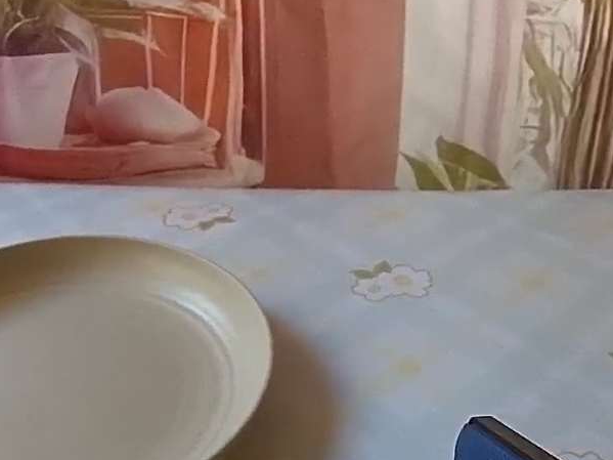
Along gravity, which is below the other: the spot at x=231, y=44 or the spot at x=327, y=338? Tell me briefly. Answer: Of the spot at x=231, y=44 and the spot at x=327, y=338, the spot at x=327, y=338 is lower.
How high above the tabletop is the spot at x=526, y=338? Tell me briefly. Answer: The spot at x=526, y=338 is 0.0 in above the tabletop.
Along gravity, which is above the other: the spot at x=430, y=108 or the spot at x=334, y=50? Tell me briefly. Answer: Of the spot at x=430, y=108 and the spot at x=334, y=50, the spot at x=334, y=50 is higher.
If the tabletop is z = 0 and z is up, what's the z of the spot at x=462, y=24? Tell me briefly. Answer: Relative to the tabletop, the height of the spot at x=462, y=24 is 3.5 in.
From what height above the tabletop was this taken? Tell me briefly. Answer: The lens's height over the tabletop is 9.3 in.
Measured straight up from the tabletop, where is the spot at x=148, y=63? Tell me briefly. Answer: Relative to the tabletop, the height of the spot at x=148, y=63 is 2.2 in.
